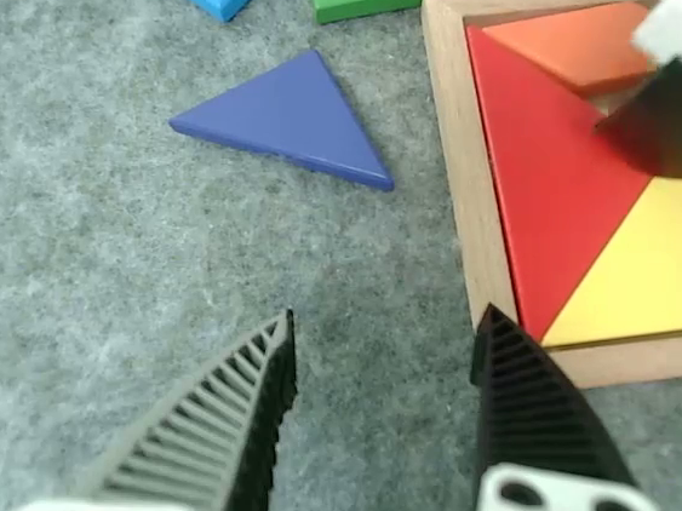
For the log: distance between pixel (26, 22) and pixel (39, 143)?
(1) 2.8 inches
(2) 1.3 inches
2
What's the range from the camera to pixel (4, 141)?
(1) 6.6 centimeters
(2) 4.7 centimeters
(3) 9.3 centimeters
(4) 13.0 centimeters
4
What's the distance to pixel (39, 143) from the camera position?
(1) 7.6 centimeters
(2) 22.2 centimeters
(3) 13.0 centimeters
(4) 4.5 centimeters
3
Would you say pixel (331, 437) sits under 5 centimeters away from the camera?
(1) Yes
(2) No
2
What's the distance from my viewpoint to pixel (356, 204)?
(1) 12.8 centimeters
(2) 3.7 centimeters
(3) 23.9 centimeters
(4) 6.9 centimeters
1
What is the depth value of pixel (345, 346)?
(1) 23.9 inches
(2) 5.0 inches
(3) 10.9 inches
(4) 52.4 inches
2
